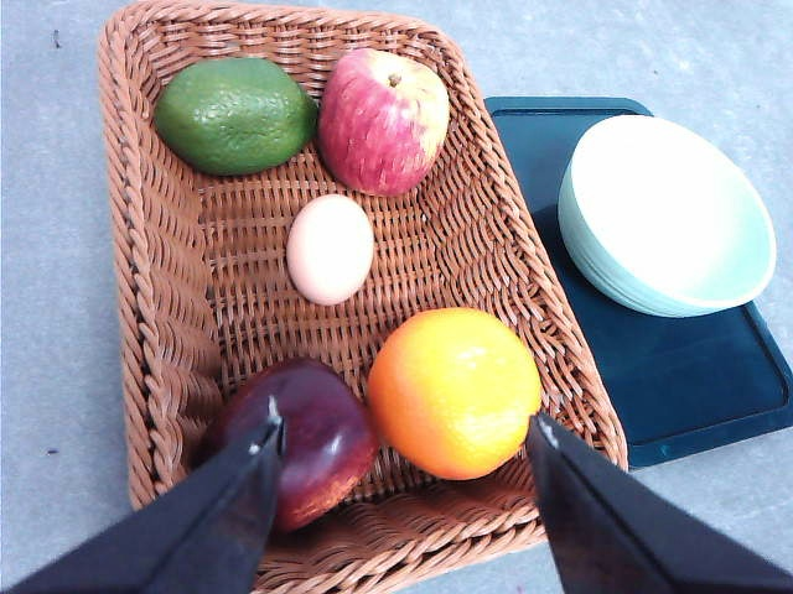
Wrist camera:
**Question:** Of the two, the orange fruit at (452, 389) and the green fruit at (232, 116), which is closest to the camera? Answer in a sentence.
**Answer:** Measured from the camera, the closer of the orange fruit at (452, 389) and the green fruit at (232, 116) is the orange fruit.

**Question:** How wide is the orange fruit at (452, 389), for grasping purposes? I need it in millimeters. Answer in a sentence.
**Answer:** The breadth of the orange fruit at (452, 389) is about 74 millimeters.

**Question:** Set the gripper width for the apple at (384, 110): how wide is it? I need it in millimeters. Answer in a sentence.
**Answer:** Side to side, the width of the apple at (384, 110) is about 67 millimeters.

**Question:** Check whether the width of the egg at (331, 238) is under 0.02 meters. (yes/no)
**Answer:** no

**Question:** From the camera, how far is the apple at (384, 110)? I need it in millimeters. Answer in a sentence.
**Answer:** The camera is separated from the apple at (384, 110) by 283 millimeters.

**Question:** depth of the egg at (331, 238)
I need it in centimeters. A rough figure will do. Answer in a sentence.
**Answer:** Looking through the camera, the egg at (331, 238) is about 27 centimeters away.

